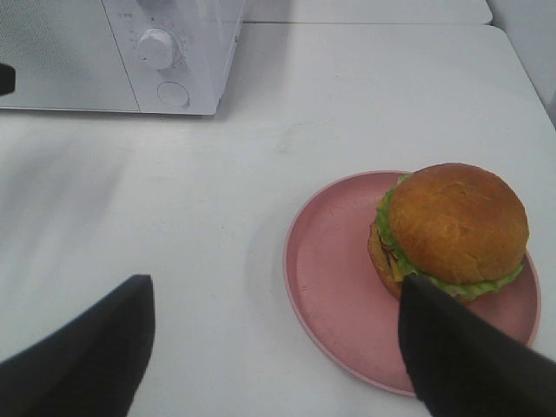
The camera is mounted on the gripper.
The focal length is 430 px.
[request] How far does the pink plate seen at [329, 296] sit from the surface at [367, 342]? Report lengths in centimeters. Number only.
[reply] 4.9
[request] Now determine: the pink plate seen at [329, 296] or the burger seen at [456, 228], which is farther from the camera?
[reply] pink plate
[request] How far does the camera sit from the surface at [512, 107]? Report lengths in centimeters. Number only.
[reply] 55.1
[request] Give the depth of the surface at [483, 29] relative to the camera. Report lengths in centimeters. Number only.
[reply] 67.2
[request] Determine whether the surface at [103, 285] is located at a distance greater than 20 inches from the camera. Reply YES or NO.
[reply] NO
